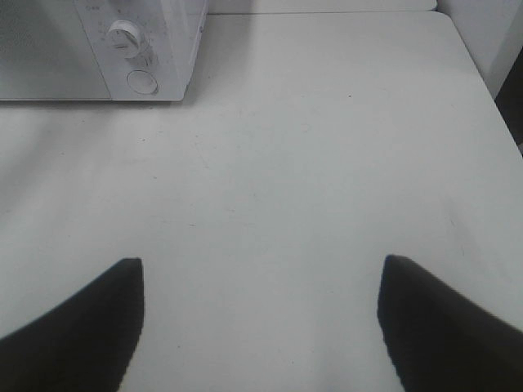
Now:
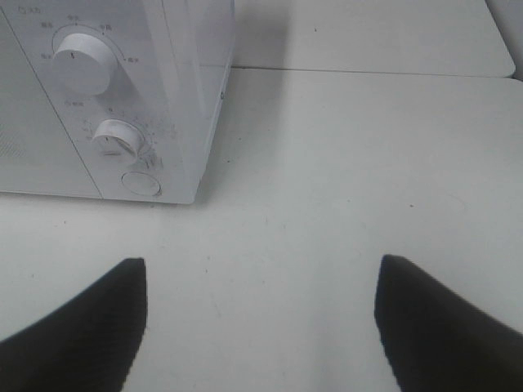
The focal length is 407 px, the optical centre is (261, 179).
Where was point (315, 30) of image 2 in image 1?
out of view
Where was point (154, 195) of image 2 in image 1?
[152, 93]
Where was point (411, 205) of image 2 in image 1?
[350, 97]
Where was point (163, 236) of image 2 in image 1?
[161, 125]
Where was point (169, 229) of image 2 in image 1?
[165, 121]
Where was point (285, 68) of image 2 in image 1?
[252, 12]
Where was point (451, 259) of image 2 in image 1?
[378, 127]
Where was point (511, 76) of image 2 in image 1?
[433, 9]
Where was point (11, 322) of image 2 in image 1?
[50, 181]
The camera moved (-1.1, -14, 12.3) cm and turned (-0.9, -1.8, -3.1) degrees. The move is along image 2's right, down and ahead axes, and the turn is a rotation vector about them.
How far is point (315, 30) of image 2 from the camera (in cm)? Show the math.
In image 1: out of view, so can't triangulate
Estimated depth ~ 63.1 cm
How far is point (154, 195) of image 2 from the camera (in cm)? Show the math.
In image 1: (152, 93)
Lens distortion: small
Corrected for the turn = (152, 93) rotated by (0.9, 1.8, 3.1) degrees = (170, 82)
Disparity in y = 82 - 195 = -113 px
Pixels from centre = 82 - 179 = -97 px
Depth = (focal length * move down - pixels from centre * move ahead) / disparity = (407 * (-14) - (-97) * 12.3) / (-113) = (-5698 - (-1193.1)) / (-113) = -4504.9 / (-113) = 39.9 cm
